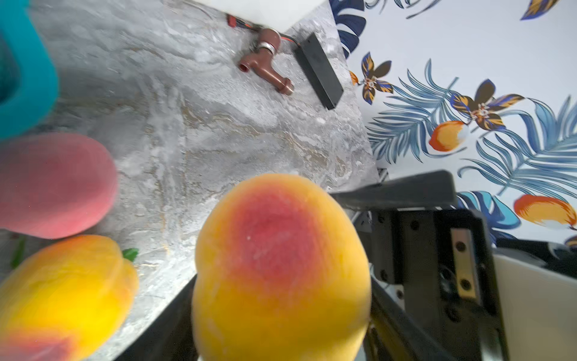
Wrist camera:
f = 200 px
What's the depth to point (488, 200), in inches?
20.8 inches.
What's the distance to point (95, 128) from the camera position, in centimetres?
20.1 centimetres.
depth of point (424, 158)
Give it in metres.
0.591 metres.
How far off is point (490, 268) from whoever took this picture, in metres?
0.114 metres.
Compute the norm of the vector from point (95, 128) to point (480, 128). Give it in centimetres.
72.6 centimetres.
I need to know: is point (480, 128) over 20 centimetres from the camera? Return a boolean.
True
